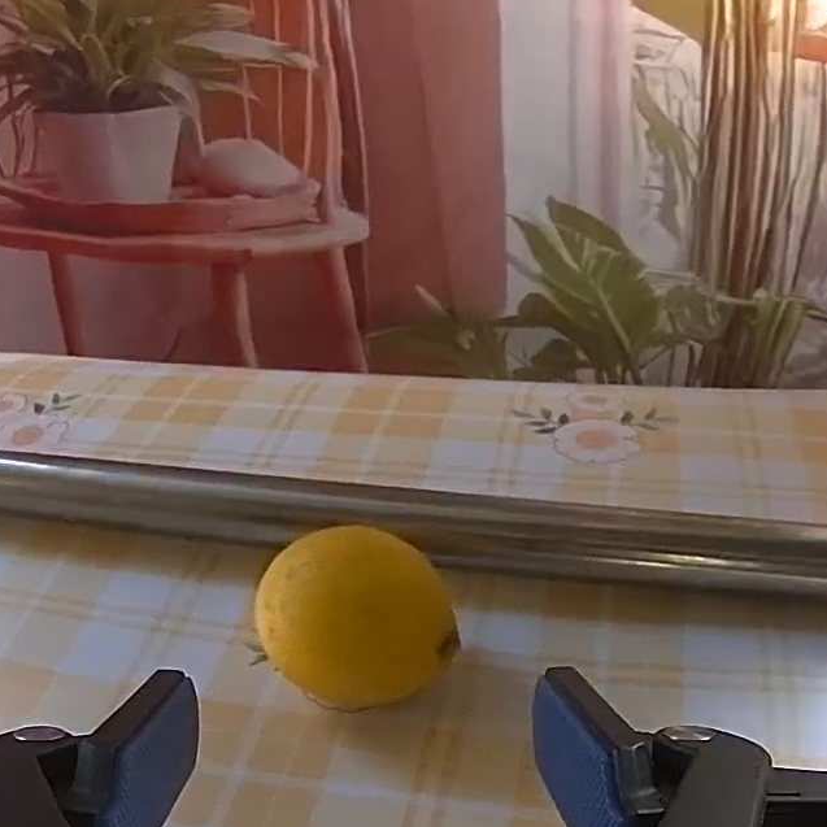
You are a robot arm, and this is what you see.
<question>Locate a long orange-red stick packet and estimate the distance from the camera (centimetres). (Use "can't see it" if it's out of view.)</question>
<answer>can't see it</answer>
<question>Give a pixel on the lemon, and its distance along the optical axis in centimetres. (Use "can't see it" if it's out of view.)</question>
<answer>(356, 619), 28 cm</answer>
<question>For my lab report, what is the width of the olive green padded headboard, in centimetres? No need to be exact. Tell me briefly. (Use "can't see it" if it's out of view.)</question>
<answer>can't see it</answer>
